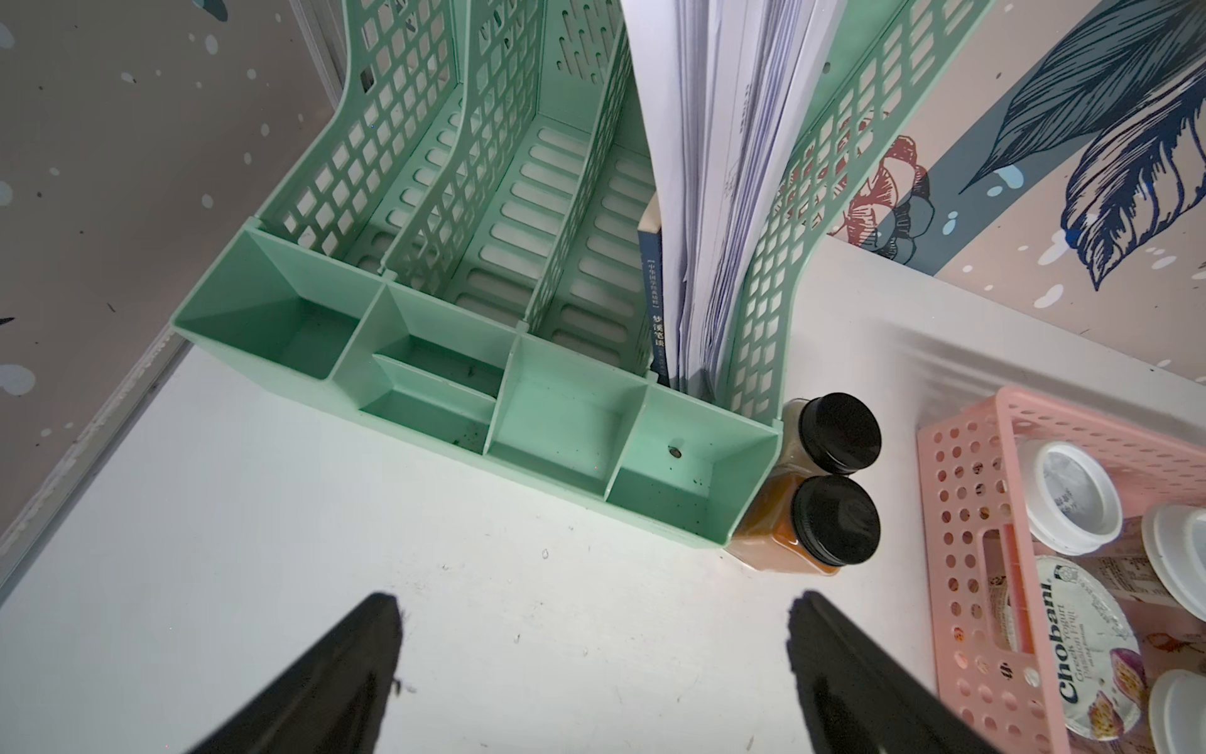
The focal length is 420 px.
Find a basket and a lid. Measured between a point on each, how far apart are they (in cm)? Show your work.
Basket: pixel (999, 684), depth ≈ 25.8 cm
Lid: pixel (835, 516), depth ≈ 21.9 cm
Offset across the image ≈ 16.4 cm
Depth offset = 25.8 - 21.9 = 3.9 cm
Distance = sqrt(offset across the image^2 + depth offset^2) = sqrt(16.4^2 + 3.9^2) = 16.9 cm
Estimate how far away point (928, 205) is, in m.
0.402
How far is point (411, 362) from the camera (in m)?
0.302
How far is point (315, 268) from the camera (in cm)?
25.0
